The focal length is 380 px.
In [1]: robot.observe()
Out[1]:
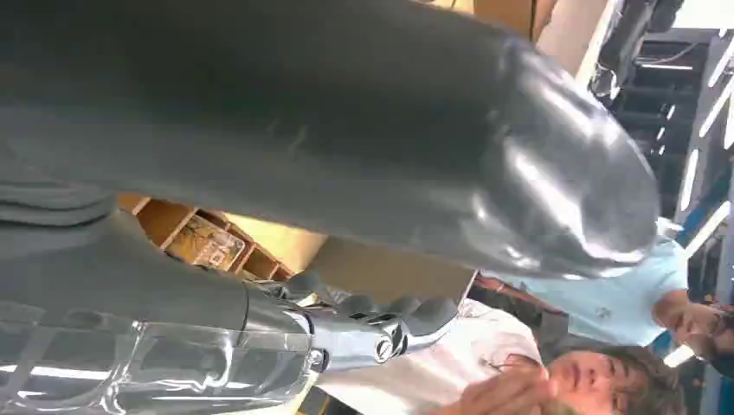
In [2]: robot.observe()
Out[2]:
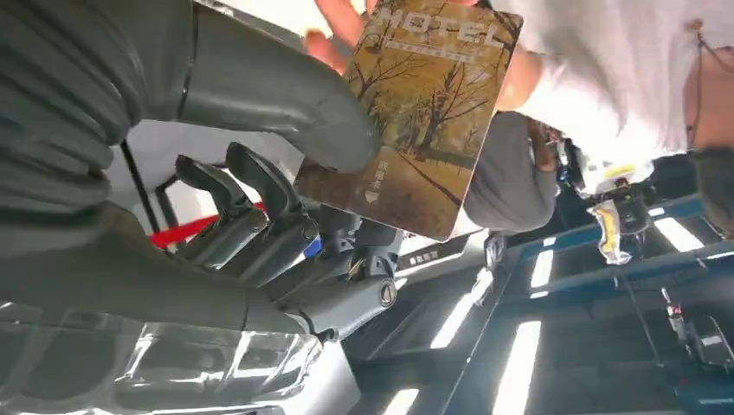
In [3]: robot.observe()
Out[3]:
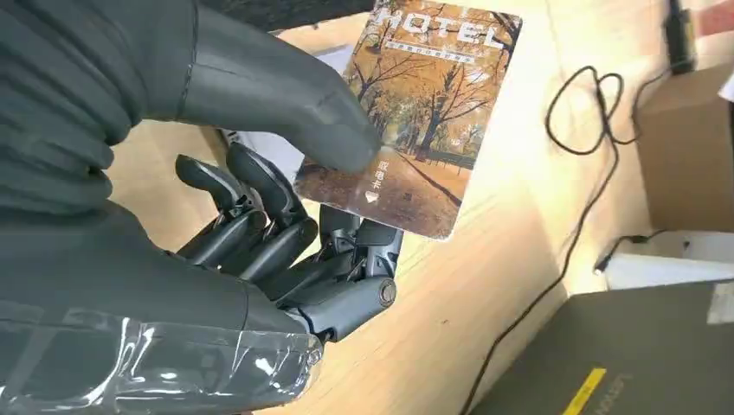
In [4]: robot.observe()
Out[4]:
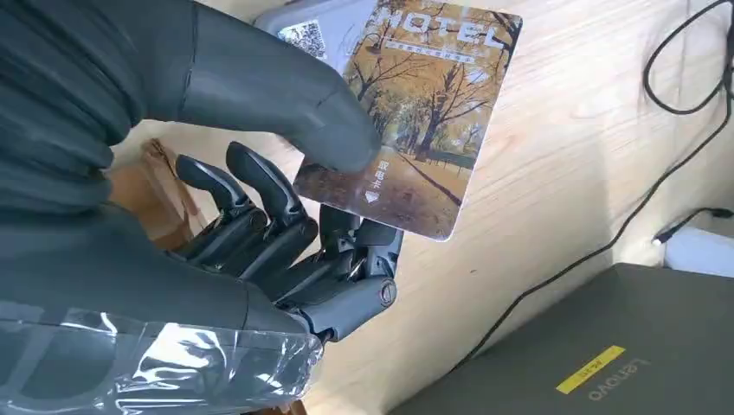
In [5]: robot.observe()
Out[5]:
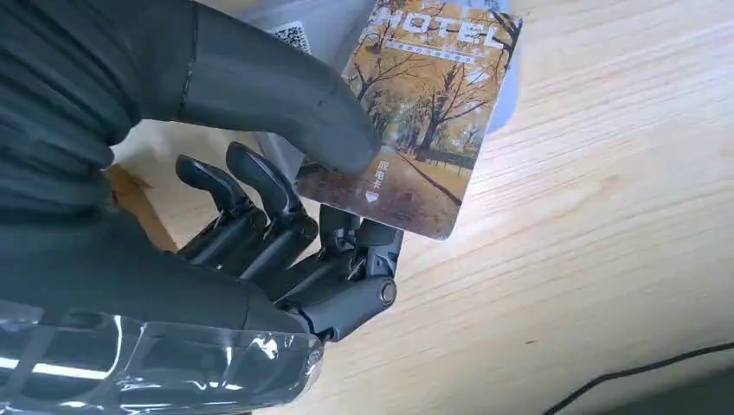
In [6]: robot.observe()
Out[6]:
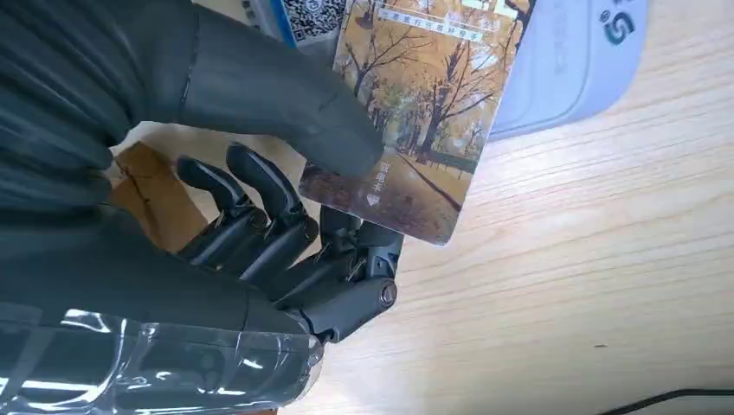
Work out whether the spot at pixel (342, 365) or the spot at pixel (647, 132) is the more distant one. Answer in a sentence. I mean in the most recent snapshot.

The spot at pixel (342, 365) is the more distant one.

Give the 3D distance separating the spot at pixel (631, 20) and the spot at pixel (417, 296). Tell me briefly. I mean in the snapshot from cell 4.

333 mm or so.

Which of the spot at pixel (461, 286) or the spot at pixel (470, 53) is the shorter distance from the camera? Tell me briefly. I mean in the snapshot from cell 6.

Closer: the spot at pixel (470, 53)

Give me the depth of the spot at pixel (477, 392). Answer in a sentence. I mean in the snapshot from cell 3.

I'd say 412 mm.

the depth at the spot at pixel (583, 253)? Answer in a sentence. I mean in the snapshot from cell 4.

It's roughly 456 mm from the lens.

